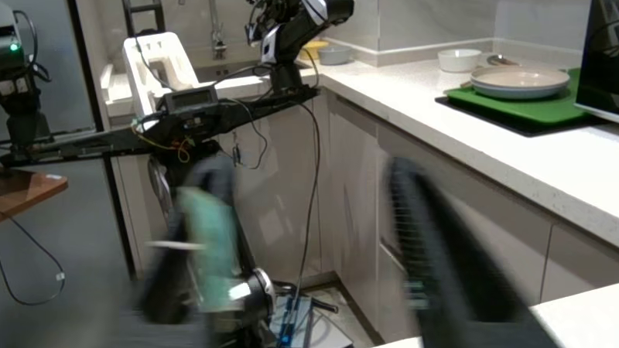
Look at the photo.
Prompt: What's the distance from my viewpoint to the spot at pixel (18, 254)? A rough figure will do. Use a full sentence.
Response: Looking through the camera, the spot at pixel (18, 254) is about 149 centimetres away.

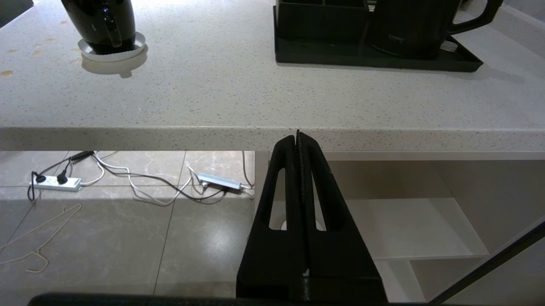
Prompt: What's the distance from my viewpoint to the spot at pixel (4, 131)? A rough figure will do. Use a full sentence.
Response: Looking through the camera, the spot at pixel (4, 131) is about 29 centimetres away.

